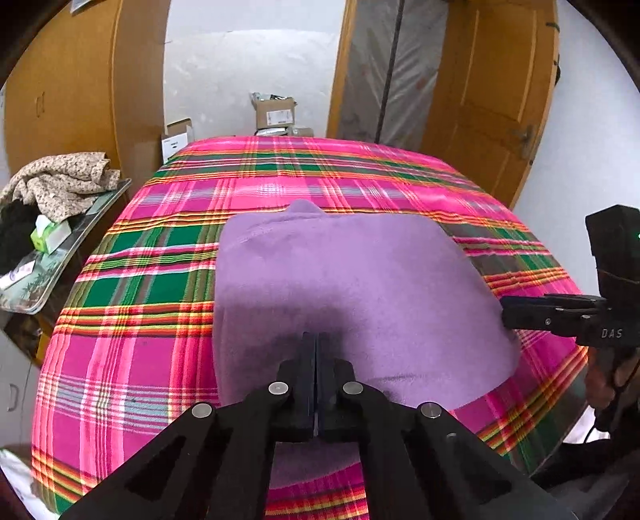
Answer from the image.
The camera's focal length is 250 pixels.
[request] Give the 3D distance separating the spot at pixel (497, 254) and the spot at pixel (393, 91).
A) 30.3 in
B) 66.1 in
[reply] B)
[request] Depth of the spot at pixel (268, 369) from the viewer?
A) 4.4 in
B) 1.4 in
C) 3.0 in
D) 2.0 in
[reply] A)
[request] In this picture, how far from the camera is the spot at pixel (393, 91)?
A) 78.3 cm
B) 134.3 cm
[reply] B)
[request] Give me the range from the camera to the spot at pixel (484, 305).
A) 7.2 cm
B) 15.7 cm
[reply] B)
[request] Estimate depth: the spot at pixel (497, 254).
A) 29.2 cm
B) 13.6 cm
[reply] A)
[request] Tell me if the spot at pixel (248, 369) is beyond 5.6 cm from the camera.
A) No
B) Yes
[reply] B)
